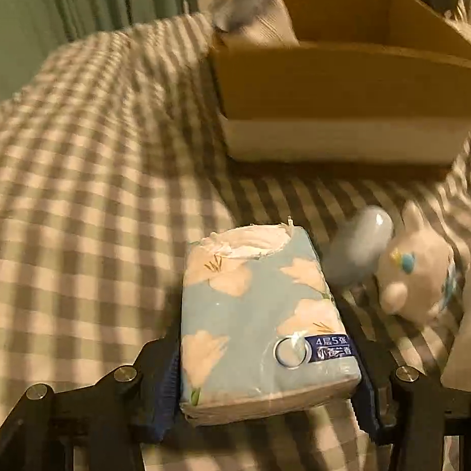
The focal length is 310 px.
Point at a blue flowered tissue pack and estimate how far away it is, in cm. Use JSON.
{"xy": [266, 344], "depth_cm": 8.6}
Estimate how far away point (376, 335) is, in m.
0.156
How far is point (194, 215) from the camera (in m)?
0.169
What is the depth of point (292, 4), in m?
0.279
